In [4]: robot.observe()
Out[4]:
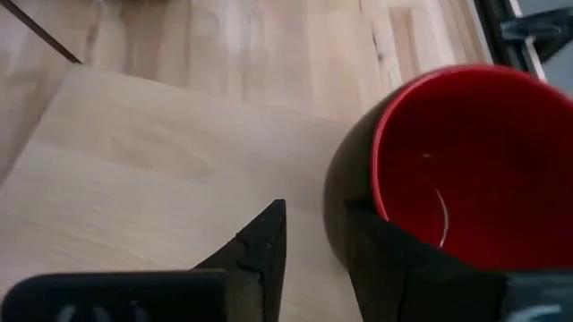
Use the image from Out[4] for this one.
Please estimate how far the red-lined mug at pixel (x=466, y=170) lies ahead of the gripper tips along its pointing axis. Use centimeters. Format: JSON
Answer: {"estimate_cm": 4.1}
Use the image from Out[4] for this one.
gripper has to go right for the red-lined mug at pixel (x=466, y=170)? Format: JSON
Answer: {"estimate": true}
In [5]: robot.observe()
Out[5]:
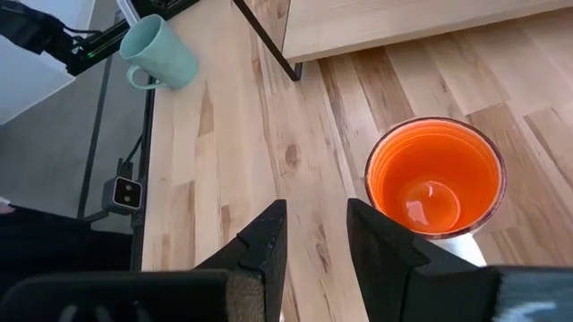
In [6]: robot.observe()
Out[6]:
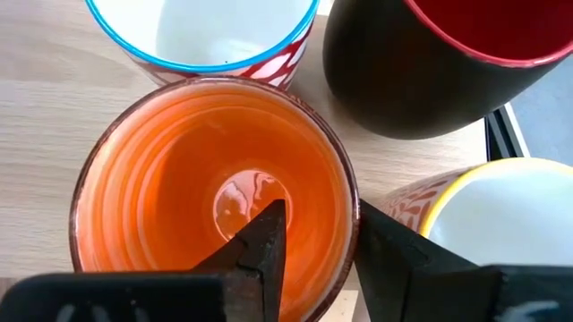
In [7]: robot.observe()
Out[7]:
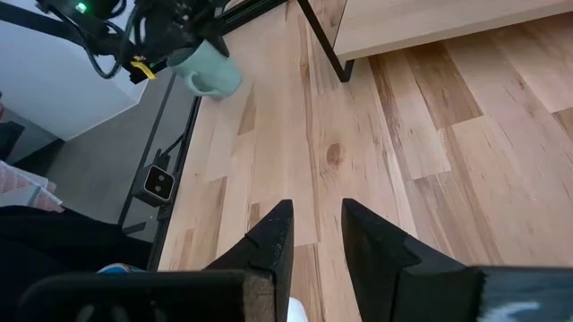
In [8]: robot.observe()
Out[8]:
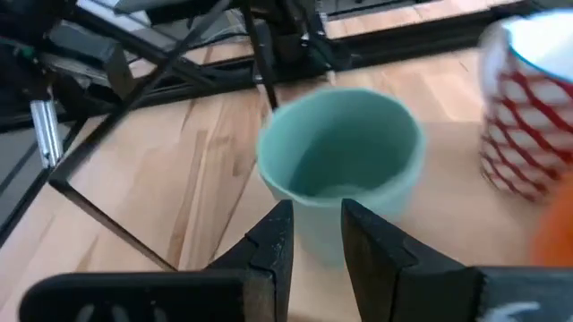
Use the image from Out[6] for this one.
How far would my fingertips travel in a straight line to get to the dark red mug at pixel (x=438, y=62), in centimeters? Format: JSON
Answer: {"estimate_cm": 7.0}
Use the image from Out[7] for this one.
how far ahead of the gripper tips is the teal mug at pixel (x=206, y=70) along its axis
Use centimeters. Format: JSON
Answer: {"estimate_cm": 41.1}
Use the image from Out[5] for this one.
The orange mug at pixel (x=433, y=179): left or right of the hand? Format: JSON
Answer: {"estimate": "right"}
